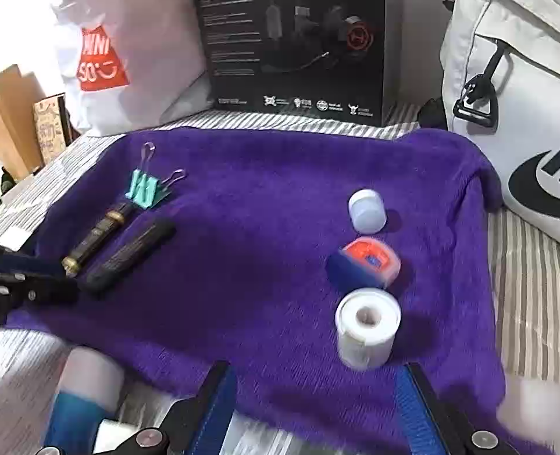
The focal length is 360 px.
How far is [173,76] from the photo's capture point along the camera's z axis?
39.3cm

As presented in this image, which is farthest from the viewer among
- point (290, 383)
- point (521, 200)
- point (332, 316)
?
point (521, 200)

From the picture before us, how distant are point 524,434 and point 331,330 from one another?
0.119 metres

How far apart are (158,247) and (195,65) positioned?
0.852 ft

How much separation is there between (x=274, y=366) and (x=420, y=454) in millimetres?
110

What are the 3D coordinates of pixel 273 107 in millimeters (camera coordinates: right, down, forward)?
(-10, -141, 402)

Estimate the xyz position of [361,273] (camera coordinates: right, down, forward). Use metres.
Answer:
(0.044, 0.025, 0.189)

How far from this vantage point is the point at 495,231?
0.759 ft

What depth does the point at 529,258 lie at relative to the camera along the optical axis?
20.8 cm

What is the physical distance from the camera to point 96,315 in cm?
21.8

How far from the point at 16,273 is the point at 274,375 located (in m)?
0.164

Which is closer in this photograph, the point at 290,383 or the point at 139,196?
the point at 290,383

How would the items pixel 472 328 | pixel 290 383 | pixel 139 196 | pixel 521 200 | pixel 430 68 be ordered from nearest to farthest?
pixel 472 328 < pixel 290 383 < pixel 521 200 < pixel 139 196 < pixel 430 68

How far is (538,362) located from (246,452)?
0.550ft

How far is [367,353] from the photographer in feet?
0.508

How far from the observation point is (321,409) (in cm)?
14.8

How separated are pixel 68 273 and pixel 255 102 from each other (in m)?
0.278

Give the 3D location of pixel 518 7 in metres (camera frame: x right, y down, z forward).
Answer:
(0.158, -0.164, 0.176)

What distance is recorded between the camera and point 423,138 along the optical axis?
26.2 cm

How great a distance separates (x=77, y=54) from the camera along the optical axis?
368 mm

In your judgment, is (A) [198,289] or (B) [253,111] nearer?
(A) [198,289]

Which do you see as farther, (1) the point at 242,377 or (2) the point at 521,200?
(2) the point at 521,200

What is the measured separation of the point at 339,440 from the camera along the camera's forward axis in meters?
0.134
